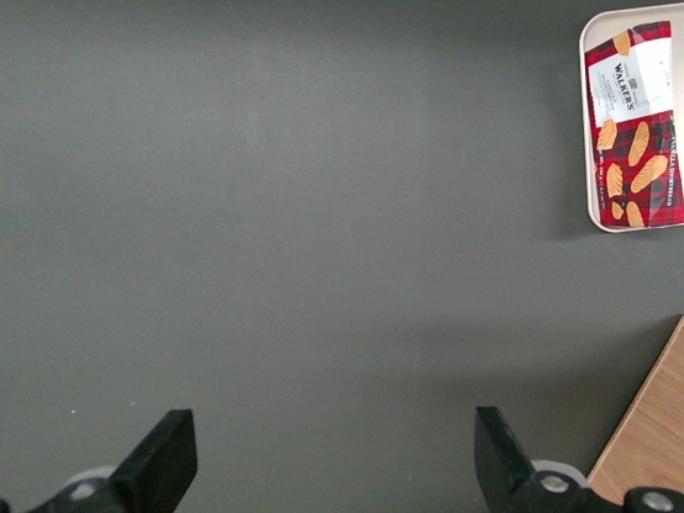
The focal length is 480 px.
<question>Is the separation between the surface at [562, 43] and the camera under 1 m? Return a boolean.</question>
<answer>True</answer>
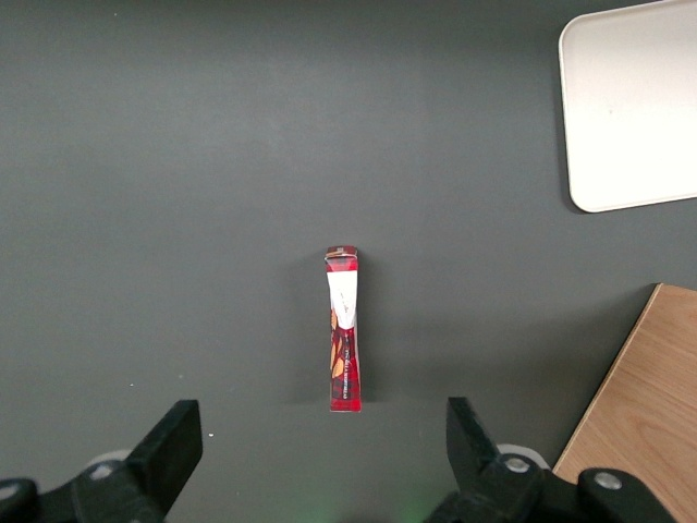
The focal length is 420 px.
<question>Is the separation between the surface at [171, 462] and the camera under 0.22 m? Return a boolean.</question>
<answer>True</answer>
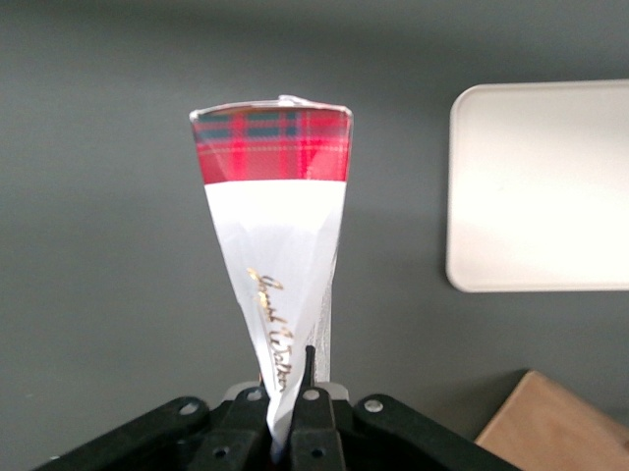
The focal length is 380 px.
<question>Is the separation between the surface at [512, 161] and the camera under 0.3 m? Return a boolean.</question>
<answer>False</answer>
